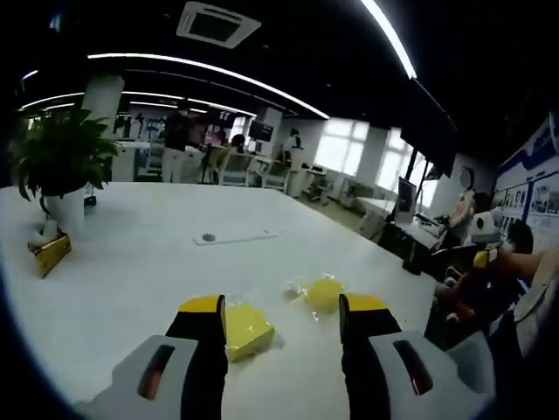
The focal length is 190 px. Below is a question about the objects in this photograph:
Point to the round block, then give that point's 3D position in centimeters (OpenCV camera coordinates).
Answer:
(323, 292), at (8.5, 17.3, 35.8)

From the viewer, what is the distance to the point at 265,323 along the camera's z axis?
24.9 cm

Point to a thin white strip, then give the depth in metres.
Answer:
[238, 236], 0.567 metres

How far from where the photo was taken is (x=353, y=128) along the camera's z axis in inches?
195.67

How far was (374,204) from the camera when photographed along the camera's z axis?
2079 mm

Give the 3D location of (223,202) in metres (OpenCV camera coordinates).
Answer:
(-0.276, -0.036, 0.823)

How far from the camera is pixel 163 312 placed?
0.233 meters

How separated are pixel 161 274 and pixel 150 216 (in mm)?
292

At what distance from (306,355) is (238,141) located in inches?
108.66

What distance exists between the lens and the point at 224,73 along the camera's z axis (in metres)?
3.184

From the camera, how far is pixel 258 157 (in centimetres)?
369.2

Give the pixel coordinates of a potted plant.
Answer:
[57, 162]

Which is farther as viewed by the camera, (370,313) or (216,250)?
(216,250)

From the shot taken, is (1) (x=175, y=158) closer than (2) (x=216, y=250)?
No

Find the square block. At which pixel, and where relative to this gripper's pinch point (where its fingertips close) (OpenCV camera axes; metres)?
[249, 330], offset (-0.047, 0.125, 0.104)

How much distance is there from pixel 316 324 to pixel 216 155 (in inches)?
118.35

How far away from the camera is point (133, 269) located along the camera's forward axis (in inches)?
11.25

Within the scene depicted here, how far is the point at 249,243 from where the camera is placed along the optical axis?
551mm

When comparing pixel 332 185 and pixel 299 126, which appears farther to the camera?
pixel 299 126

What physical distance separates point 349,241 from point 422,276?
376mm

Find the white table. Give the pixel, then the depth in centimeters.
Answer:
(131, 262), 29.8 centimeters

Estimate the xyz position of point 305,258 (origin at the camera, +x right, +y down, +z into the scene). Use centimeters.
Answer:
(6.7, 14.6, 54.9)
